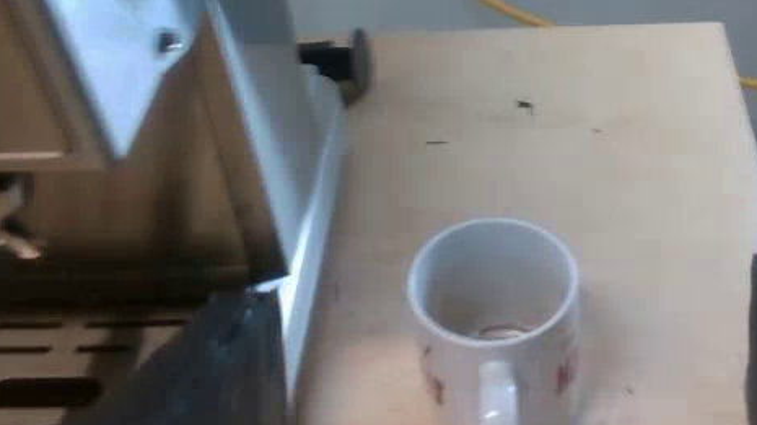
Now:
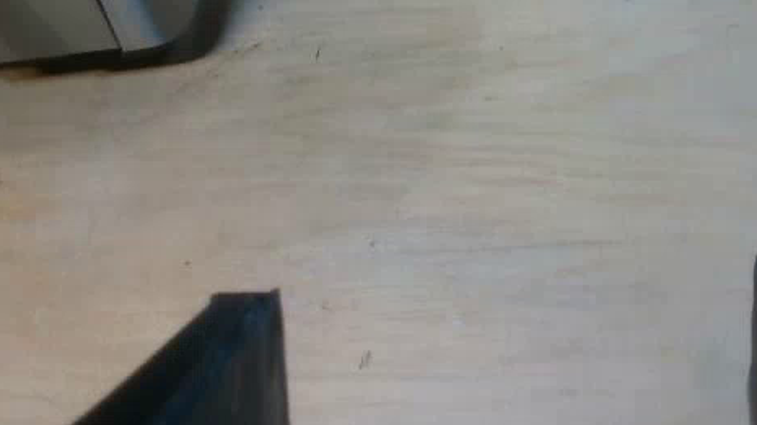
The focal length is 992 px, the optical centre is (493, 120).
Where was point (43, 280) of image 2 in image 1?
out of view
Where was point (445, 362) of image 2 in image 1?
out of view
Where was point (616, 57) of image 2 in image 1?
out of view
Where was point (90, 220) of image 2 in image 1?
out of view
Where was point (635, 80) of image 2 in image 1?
out of view
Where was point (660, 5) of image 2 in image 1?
out of view
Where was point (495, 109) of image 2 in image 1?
out of view
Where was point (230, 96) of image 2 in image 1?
out of view
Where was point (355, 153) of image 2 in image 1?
out of view
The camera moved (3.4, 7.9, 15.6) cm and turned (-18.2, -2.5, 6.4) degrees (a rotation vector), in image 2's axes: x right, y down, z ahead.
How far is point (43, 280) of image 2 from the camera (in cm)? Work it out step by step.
Match in image 1: out of view, so can't triangulate
Depth ≈ 32.7 cm
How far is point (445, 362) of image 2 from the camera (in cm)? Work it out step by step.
Match in image 1: out of view, so can't triangulate
Depth ≈ 29.0 cm
